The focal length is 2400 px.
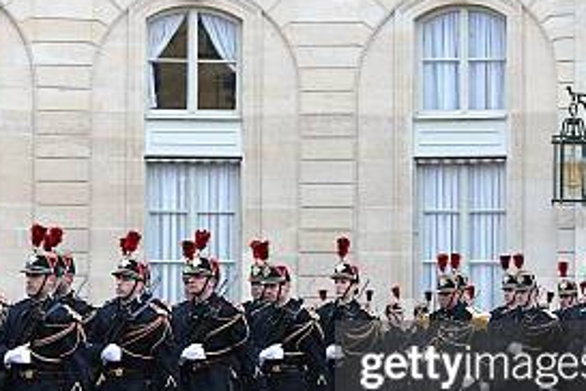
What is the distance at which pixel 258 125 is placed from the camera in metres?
26.9

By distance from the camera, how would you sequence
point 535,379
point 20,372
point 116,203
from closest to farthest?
point 20,372, point 535,379, point 116,203

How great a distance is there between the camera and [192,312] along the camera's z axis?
16740mm

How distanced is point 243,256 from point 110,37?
9.36ft

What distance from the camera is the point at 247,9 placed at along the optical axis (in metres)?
27.0

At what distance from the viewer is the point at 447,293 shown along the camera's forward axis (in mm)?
20541

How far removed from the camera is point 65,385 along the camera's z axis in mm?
15364

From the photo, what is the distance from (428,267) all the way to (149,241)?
3.14 meters

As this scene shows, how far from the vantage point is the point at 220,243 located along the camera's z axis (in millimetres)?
27060

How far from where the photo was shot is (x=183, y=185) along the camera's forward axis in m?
27.0

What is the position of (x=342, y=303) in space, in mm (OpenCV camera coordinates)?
(370, 812, 18009)

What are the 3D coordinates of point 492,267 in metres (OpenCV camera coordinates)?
(2.22, 0.80, 26.78)

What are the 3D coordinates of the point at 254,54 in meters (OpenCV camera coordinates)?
(-0.43, -1.57, 26.92)

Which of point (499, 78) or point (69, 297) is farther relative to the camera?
point (499, 78)

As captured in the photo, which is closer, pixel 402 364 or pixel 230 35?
pixel 402 364

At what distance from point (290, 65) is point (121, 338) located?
11.2 m

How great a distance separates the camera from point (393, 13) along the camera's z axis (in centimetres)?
2687

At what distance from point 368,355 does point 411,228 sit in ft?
20.7

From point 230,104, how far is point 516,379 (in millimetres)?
7639

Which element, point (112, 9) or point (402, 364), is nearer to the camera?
point (402, 364)

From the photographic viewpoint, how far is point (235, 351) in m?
16.7

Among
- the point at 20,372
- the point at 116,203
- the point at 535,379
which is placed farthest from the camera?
the point at 116,203

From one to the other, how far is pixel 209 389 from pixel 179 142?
10625 millimetres
